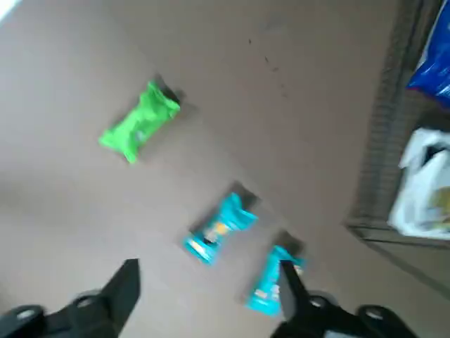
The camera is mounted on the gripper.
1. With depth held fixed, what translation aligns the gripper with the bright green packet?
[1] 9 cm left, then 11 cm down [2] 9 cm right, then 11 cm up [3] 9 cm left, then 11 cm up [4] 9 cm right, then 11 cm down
3
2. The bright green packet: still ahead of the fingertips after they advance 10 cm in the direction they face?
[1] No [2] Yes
2
